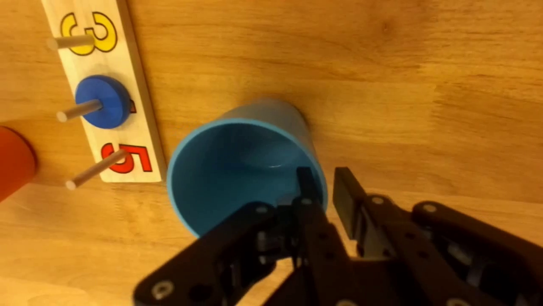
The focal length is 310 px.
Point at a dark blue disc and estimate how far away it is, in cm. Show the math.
Pixel: (104, 102)
Opposite edges: (91, 76), (116, 127)
Size in the image = sqrt((116 - 91)^2 + (127 - 76)^2) = 57 px
Actual size: about 3.7 cm
Depth = focal length * actual size / size in the image = 310 * 3.7 / 57 = 20.1 cm
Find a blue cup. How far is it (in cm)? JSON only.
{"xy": [208, 170], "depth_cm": 19.4}
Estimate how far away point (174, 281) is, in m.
0.084
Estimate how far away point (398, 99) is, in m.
0.197
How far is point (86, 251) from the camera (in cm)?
30.9
